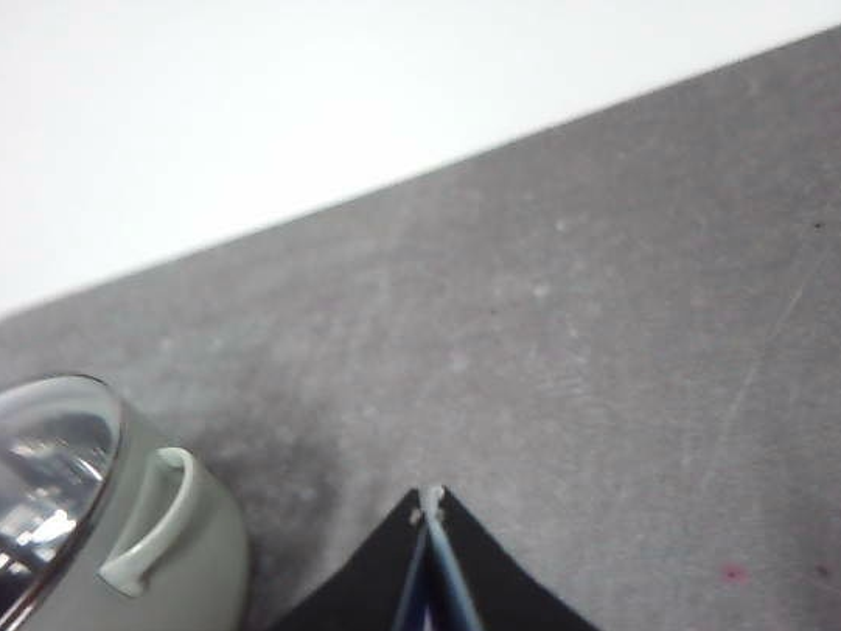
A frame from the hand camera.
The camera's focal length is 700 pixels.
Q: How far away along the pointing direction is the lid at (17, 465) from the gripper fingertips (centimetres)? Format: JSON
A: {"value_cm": 28.7}
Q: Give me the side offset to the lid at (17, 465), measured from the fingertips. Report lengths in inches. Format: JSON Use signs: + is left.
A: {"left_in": 10.4}
